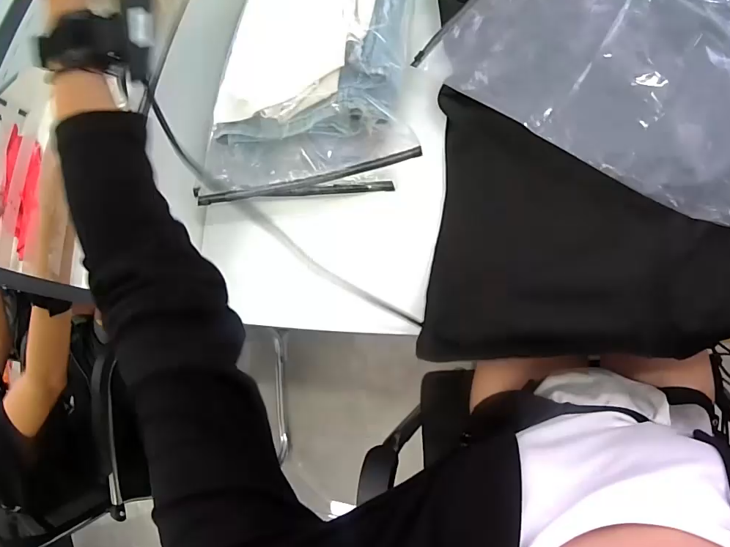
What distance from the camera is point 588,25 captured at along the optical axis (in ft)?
1.123

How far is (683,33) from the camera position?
0.290 metres

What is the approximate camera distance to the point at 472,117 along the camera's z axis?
15.79 inches

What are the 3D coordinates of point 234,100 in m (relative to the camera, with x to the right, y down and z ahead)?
(-0.150, -0.180, 0.454)

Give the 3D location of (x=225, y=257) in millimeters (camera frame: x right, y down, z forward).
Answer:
(-171, -16, 532)

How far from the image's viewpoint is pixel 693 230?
310 millimetres

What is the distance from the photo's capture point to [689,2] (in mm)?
281

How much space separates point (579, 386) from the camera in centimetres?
43.1

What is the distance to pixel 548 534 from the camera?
0.186 meters

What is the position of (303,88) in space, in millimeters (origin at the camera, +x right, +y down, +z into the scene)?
(-67, -179, 419)

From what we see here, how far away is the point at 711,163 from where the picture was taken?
285 millimetres

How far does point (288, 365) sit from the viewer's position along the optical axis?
49.19 inches
